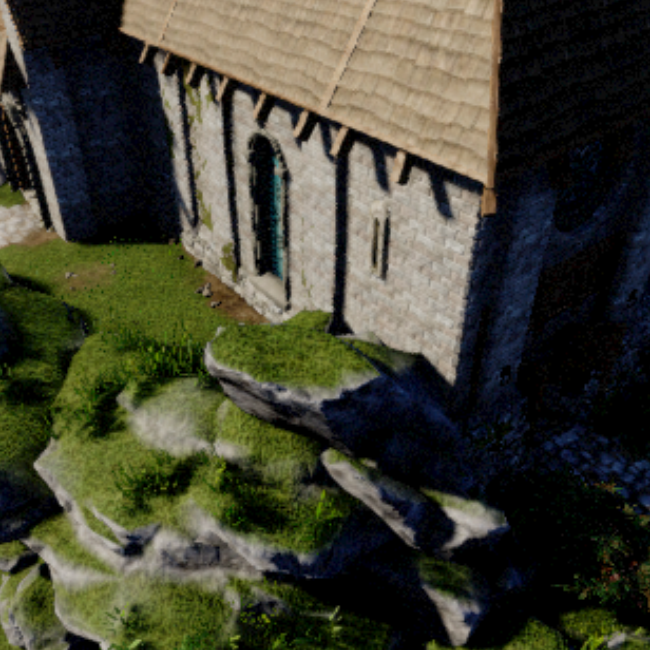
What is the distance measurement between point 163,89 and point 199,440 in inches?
373

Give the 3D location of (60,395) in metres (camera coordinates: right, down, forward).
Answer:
(-5.63, 1.48, 13.66)

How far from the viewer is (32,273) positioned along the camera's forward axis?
17918 millimetres

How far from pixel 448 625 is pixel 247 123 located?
403 inches

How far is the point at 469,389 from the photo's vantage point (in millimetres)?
13143

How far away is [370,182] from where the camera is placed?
39.8 feet

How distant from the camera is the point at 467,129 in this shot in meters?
9.68

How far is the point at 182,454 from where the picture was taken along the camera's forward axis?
1190cm

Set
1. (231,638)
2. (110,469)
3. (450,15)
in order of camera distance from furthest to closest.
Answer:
(110,469), (231,638), (450,15)

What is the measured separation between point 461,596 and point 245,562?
3.46 metres

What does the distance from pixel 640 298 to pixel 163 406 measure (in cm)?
1020

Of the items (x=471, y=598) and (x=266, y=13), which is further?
(x=266, y=13)

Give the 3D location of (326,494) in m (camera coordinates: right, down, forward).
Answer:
(-0.08, 2.73, 11.48)

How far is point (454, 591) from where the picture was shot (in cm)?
1172

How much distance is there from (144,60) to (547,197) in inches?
396

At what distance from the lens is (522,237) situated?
11.2 meters

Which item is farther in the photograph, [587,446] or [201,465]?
[587,446]

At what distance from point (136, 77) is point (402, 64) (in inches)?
404

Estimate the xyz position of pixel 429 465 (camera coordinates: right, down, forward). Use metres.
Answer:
(1.62, 2.29, 12.00)

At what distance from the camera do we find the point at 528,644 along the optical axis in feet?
39.5

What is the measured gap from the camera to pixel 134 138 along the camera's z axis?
19.0 m

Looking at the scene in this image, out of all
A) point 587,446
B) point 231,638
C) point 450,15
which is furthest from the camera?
point 587,446
